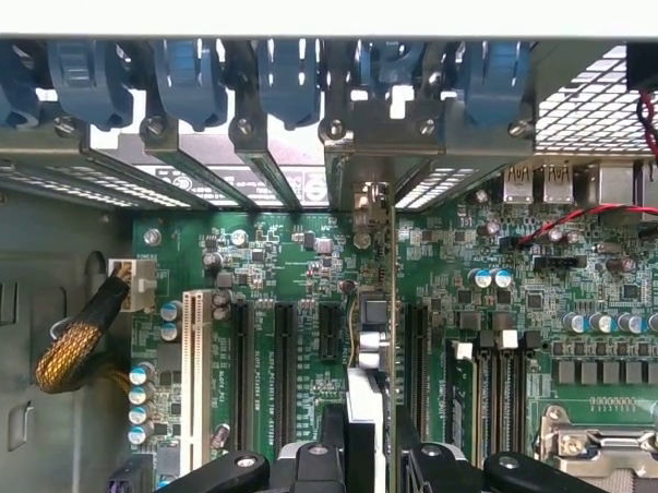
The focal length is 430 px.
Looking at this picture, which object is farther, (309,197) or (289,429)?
(289,429)

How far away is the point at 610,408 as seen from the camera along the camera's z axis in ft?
0.658

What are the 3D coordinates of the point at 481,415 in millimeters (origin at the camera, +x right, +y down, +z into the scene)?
(73, 80, 201)

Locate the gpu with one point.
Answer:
[368, 355]

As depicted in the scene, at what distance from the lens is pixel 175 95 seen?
0.280ft

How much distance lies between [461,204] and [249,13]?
0.550 feet

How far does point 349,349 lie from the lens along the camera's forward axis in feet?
0.671

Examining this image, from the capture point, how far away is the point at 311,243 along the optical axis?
0.206m

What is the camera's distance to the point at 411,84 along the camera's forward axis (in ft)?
0.307

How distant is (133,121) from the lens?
0.096 metres

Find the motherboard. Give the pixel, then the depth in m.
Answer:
(288,263), 0.207 m

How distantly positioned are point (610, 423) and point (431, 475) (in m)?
0.166

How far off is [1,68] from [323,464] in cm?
10.4

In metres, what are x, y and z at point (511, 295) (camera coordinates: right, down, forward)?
(0.087, 0.023, 0.204)

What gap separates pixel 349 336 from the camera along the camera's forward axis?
203mm

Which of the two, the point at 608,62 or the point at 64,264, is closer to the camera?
the point at 608,62

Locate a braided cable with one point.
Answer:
(76, 344)

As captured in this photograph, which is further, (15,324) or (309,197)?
(309,197)

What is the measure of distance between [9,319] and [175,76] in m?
0.111

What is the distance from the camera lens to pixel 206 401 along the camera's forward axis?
0.653ft
